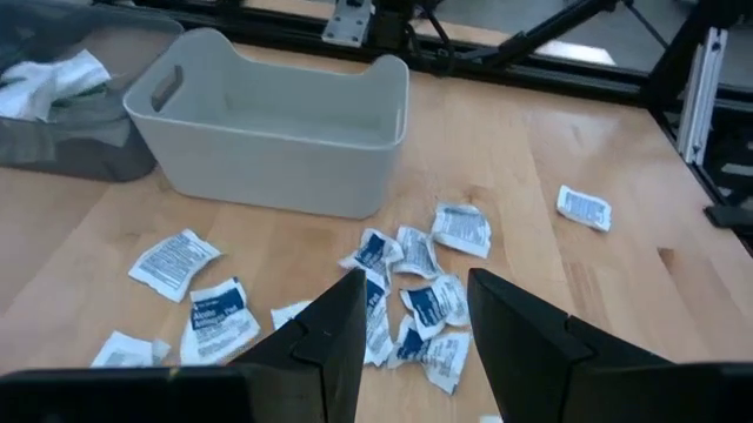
Question: To close the horizontal gap between the white packet at x=166, y=268 and the gripper by moving only the white packet at x=166, y=268, should it be shifted right or left?
Answer: right

Question: Which side edge, left or right, could the white packet at x=166, y=268 reach only after the longer sideways trip?
Answer: right

Question: To slide the small dark bin at x=87, y=145 to the nearest side edge of the photo, which way should it move, left or right?
Answer: left

